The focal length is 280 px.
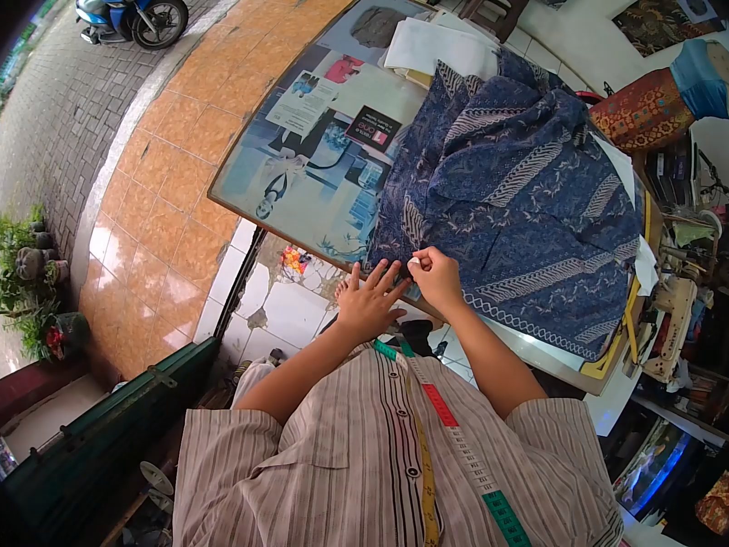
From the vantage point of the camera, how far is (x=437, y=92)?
47.7cm

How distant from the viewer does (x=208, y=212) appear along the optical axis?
4.352 ft

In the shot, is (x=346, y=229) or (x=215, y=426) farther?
(x=346, y=229)

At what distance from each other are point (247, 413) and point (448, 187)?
502 mm

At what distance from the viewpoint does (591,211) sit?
0.535 metres

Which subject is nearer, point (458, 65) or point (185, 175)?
point (458, 65)

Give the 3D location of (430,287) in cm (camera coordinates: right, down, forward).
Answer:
(11.3, 2.4, 47.3)

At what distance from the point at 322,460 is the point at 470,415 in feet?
0.579

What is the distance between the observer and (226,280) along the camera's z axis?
4.432 ft

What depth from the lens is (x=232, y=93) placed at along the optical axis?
1272 millimetres

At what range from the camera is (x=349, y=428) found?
23.9 cm

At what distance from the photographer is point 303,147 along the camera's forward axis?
51.9 centimetres

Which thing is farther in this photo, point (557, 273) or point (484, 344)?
point (557, 273)

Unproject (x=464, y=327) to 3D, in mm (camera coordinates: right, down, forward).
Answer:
(160, 87, 424)

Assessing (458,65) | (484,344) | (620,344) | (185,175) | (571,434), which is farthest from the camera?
(185,175)

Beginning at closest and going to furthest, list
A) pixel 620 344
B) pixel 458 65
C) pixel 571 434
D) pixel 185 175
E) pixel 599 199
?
pixel 571 434 → pixel 458 65 → pixel 599 199 → pixel 620 344 → pixel 185 175

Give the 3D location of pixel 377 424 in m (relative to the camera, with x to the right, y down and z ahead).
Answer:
(0.011, 0.149, 0.250)

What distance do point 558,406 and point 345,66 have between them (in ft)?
2.484

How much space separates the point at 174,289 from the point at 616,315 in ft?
6.567

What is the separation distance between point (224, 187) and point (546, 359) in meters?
0.878

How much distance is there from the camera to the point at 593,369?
61.4 centimetres

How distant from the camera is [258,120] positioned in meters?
0.505

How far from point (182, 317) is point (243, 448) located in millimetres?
1475
